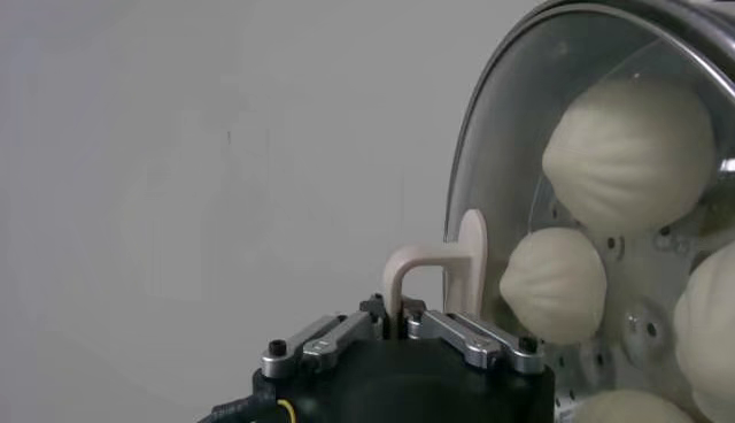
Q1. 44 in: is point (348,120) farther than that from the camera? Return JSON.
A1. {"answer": false}

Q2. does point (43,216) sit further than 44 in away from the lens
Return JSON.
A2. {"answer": false}

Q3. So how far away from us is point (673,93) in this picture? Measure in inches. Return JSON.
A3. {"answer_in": 6.3}

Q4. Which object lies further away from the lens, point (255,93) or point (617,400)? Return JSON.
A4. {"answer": "point (255,93)"}

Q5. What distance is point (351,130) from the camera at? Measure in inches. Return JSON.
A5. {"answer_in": 18.9}

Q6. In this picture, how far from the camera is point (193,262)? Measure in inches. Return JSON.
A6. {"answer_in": 19.2}

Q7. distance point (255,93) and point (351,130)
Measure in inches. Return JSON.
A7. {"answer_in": 5.1}

